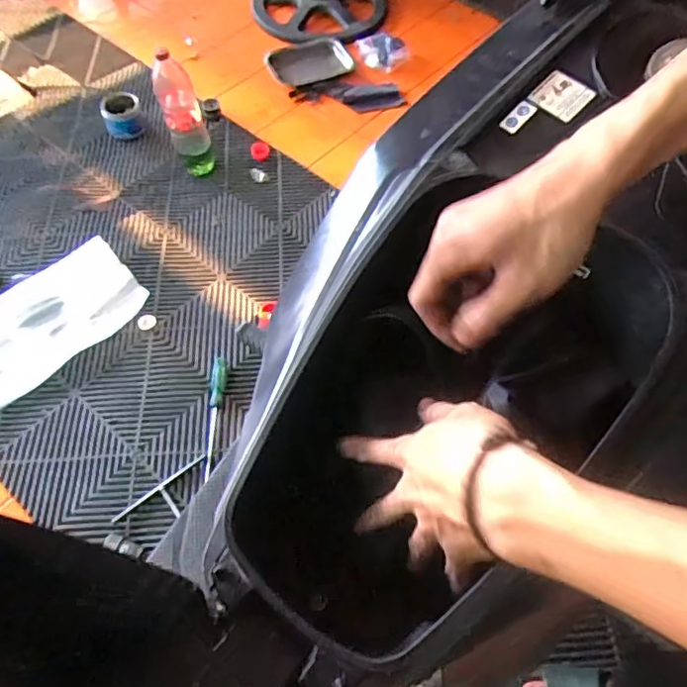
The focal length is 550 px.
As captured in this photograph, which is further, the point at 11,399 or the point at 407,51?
the point at 407,51

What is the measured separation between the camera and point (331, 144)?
1.569 meters

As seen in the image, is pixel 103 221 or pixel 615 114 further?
pixel 103 221

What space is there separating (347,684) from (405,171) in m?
0.380

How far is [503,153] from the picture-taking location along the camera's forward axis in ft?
1.462

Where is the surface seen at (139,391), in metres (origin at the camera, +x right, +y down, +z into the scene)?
(-0.422, 0.099, 1.140)

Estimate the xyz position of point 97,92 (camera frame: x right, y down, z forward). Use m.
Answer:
(-0.716, -0.731, 1.608)

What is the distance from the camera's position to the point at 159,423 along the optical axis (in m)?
1.109

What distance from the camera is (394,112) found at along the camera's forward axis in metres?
1.595

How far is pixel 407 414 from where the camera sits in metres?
0.551

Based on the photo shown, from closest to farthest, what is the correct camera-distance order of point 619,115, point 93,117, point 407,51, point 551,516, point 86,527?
1. point 551,516
2. point 619,115
3. point 86,527
4. point 93,117
5. point 407,51

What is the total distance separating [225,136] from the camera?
150.1cm

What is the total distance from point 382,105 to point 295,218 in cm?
52.2

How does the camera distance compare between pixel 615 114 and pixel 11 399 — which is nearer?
pixel 615 114

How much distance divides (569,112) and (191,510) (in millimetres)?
589

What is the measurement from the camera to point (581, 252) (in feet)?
1.015

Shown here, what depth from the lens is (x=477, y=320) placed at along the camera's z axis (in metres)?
0.331

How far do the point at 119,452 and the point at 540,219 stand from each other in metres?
0.979

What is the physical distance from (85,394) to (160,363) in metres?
0.159

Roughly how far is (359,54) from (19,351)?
1.282 meters

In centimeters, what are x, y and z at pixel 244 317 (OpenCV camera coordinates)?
(-22.1, -5.8, 122.8)

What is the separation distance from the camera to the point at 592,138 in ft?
1.020

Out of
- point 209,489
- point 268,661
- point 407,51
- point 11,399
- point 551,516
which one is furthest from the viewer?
point 407,51
